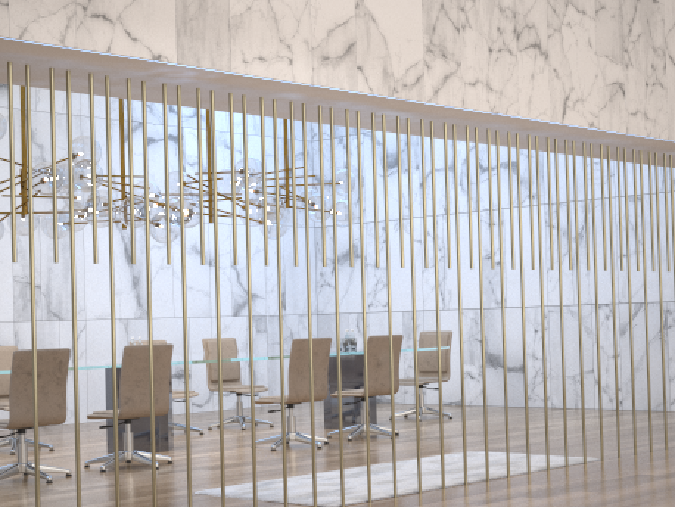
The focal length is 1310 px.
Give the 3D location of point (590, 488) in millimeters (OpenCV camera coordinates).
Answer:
(1640, 1526, 8442)

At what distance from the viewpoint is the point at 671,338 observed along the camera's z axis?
14844 millimetres

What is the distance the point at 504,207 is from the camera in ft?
54.2

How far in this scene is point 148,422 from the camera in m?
11.8

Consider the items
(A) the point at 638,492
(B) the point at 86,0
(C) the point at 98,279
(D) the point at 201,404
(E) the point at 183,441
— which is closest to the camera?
(B) the point at 86,0

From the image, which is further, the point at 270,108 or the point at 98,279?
the point at 98,279

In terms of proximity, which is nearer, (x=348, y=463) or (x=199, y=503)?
(x=199, y=503)

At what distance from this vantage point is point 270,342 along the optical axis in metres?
18.1

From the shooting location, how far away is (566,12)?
374 inches

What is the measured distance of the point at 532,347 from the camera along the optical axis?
53.1ft

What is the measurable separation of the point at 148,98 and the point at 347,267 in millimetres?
10702

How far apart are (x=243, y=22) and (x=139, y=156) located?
966 cm

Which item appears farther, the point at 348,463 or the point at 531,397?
the point at 531,397

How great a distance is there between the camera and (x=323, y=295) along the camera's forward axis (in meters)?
18.7

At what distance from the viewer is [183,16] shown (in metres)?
6.90

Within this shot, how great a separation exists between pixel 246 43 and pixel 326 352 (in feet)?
17.0

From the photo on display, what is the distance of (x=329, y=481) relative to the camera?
9.06 metres

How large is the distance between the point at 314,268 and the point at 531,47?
993cm

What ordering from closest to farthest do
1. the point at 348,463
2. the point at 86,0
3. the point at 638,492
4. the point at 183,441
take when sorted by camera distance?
the point at 86,0, the point at 638,492, the point at 348,463, the point at 183,441

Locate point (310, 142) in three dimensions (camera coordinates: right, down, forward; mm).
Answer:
(-393, -1602, 18897)

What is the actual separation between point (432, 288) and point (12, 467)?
8448mm

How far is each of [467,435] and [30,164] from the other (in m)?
7.03

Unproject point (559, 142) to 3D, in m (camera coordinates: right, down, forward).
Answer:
(1.76, -0.88, 10.38)
